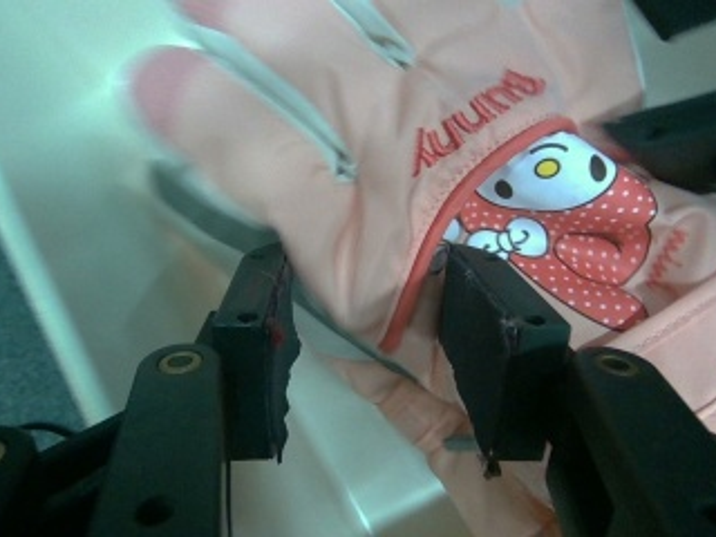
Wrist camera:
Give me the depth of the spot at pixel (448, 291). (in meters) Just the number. 0.091
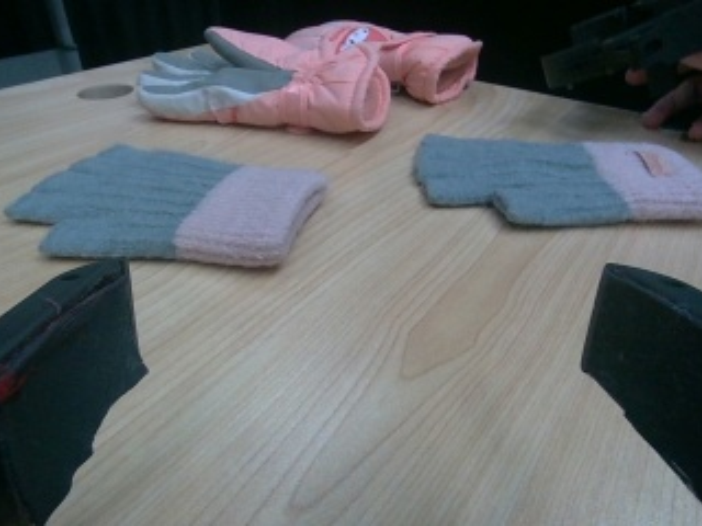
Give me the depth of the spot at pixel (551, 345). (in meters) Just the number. 0.186
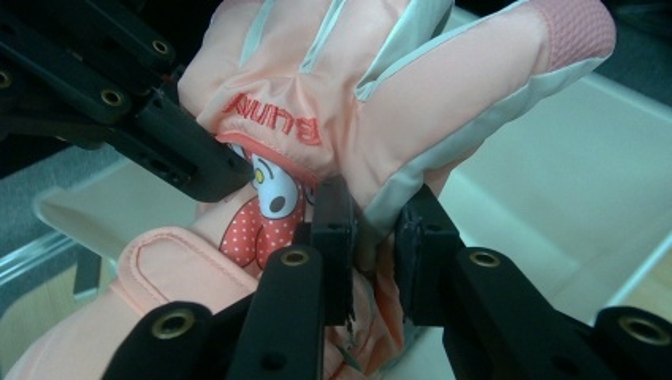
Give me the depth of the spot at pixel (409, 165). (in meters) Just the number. 0.083
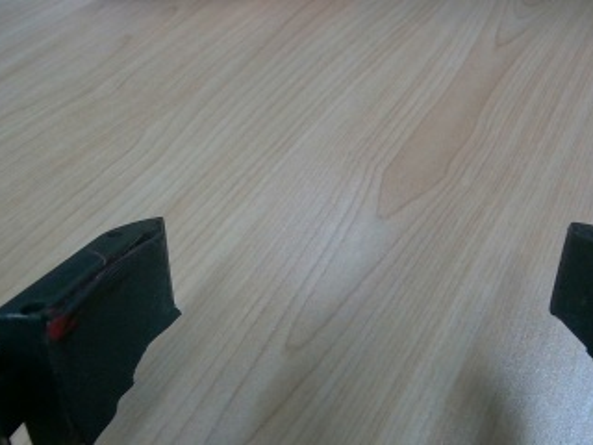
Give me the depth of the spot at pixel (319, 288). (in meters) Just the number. 0.138
